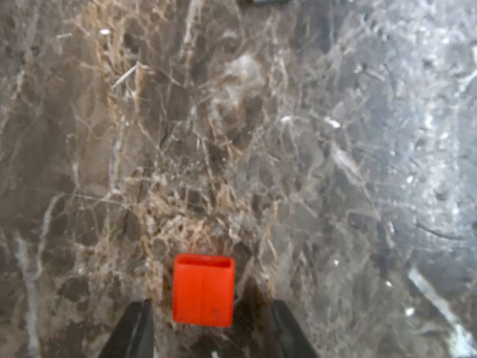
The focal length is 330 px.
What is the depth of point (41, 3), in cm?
9.8
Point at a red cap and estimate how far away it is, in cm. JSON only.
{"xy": [202, 297], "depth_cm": 9.1}
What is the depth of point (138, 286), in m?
0.10
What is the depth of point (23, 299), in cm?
10.5
